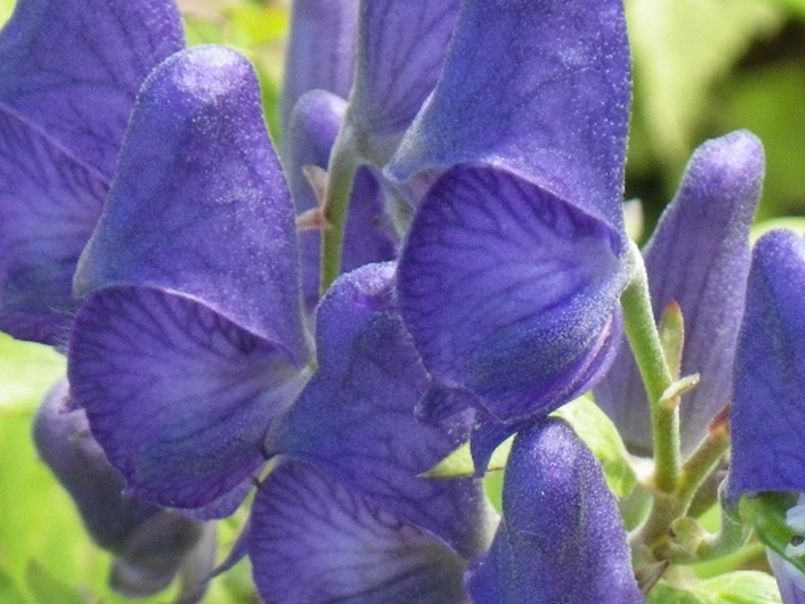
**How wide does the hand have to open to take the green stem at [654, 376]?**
0.2 cm

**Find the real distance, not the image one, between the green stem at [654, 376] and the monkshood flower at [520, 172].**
2.4 cm

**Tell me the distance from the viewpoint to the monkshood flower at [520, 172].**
16.8 cm

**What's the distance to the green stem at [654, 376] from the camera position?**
18.5 cm

